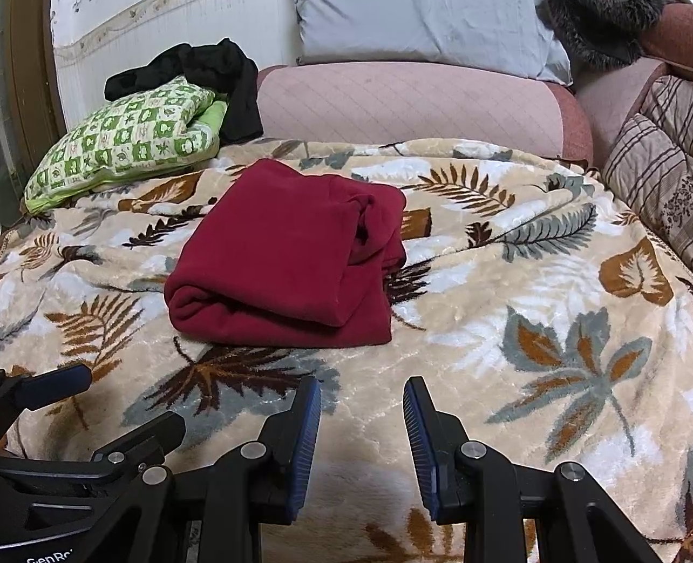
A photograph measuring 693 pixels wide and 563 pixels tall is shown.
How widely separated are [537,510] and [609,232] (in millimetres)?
471

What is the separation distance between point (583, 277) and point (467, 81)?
47.7cm

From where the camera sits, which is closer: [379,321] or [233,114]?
[379,321]

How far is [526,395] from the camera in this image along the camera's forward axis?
0.19 metres

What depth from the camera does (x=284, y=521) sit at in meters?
0.06

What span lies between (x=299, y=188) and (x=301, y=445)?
0.30m

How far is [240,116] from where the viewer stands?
0.60m

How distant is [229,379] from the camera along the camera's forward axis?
0.728 feet

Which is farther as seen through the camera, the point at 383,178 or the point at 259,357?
the point at 383,178

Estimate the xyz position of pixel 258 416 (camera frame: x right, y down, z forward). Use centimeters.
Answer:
(-5.7, 8.6, 19.6)

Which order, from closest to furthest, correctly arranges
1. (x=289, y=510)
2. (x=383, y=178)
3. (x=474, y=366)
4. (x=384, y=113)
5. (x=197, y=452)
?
(x=289, y=510) < (x=197, y=452) < (x=474, y=366) < (x=383, y=178) < (x=384, y=113)

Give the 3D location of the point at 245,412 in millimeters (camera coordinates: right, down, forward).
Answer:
(-67, 85, 199)

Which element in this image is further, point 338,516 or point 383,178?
point 383,178

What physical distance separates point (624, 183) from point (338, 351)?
0.60m

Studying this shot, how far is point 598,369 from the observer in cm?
19.8

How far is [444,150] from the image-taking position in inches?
21.52

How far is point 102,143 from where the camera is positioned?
484 millimetres

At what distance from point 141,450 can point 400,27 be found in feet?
2.64

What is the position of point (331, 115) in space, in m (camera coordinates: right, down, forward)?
(-0.031, -0.318, 0.582)

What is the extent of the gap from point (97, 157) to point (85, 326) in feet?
1.41

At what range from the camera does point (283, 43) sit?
724mm

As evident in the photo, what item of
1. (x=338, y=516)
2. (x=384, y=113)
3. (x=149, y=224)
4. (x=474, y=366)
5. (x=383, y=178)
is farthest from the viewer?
(x=384, y=113)

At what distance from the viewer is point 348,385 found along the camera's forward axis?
0.22 meters
